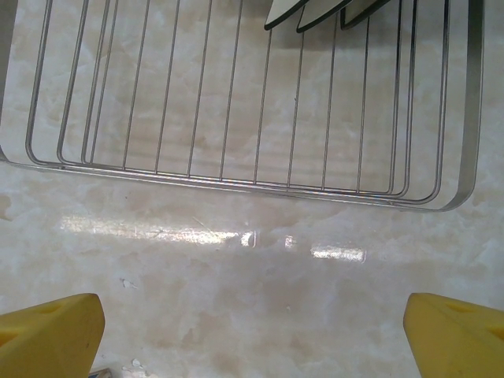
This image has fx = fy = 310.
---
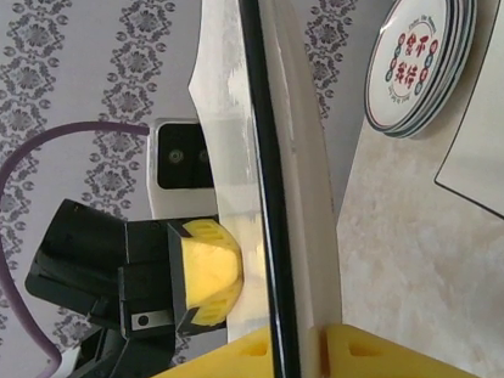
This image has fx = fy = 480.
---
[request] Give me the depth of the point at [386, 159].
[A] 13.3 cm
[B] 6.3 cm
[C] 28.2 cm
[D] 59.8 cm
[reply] [D] 59.8 cm
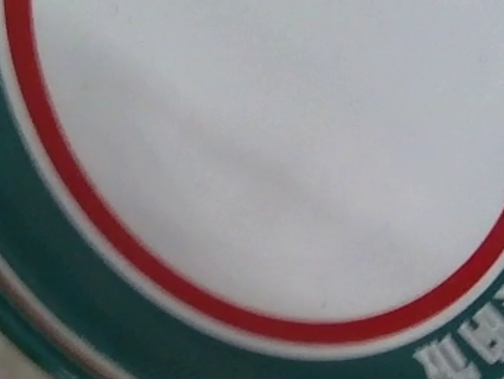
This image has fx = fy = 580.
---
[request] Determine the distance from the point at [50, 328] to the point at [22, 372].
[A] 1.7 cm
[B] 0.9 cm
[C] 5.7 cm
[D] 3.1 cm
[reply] [D] 3.1 cm
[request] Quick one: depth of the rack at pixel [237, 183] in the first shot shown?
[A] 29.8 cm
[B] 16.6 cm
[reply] [A] 29.8 cm
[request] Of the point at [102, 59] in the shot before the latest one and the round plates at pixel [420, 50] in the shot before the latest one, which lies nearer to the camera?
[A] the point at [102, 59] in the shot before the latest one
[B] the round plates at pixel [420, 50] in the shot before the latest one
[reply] [B] the round plates at pixel [420, 50] in the shot before the latest one
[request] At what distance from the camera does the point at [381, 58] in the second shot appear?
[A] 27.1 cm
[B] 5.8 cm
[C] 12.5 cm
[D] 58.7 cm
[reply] [D] 58.7 cm
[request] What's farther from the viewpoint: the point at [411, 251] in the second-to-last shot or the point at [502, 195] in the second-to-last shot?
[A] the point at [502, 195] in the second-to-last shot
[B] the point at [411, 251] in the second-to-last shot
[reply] [B] the point at [411, 251] in the second-to-last shot
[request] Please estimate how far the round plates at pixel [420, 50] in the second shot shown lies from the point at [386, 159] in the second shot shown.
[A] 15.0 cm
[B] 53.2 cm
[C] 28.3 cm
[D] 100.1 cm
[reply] [A] 15.0 cm
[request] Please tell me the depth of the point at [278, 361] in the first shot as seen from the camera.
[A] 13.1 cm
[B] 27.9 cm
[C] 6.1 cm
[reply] [B] 27.9 cm
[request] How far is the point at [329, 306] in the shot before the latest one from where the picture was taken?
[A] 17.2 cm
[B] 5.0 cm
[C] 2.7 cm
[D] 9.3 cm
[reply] [D] 9.3 cm
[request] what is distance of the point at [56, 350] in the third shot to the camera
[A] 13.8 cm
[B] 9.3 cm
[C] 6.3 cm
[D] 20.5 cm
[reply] [B] 9.3 cm
